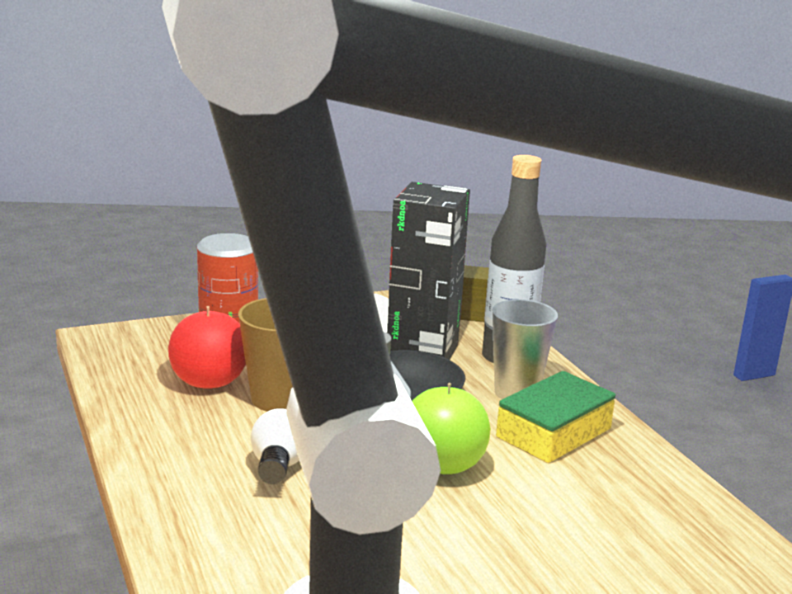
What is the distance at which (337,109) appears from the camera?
11.513ft

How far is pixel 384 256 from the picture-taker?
3.264 metres

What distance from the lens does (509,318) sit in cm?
114.6

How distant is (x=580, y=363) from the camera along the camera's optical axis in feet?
8.699

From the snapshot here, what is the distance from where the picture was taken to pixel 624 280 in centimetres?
317.7

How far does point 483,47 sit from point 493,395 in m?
0.594

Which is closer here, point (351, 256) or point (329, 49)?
point (329, 49)

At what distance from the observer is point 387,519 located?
2.244 ft

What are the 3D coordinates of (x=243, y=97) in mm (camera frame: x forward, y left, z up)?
(557, 78, 102)

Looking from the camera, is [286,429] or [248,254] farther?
[248,254]

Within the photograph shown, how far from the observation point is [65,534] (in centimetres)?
191.9

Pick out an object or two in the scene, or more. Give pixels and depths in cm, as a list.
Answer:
- bottle [516, 247]: 115.5 cm
- bulb [273, 446]: 95.5 cm

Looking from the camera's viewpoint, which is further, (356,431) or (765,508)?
(765,508)

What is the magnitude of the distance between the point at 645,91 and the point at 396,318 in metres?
0.576

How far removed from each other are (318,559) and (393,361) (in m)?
0.461

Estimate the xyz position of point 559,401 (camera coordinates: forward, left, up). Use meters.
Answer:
(1.054, -0.159, -0.102)

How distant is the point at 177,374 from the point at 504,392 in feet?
1.109

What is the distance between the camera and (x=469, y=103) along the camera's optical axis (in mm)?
610
